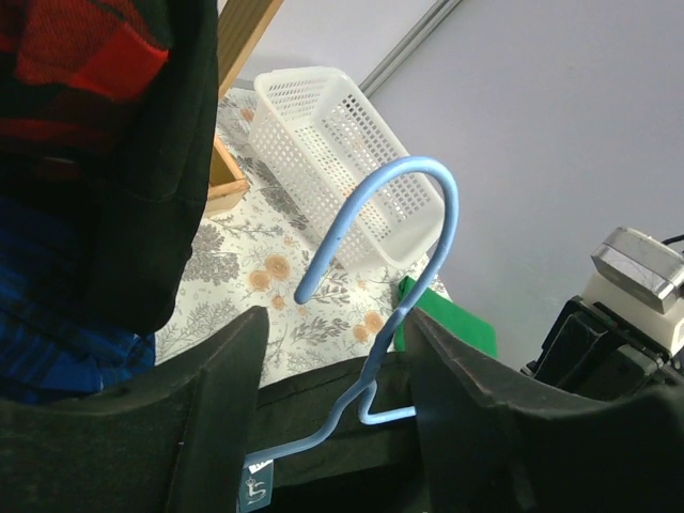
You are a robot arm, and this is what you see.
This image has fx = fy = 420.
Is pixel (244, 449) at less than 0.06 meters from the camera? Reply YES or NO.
NO.
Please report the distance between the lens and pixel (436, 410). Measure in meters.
Around 0.094 meters.
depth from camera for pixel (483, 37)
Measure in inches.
Around 30.8 inches.
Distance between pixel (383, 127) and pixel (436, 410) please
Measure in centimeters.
Around 72.8 centimeters.
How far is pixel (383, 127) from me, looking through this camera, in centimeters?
Around 76.4 centimeters.
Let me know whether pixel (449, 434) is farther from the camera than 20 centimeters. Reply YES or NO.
NO.
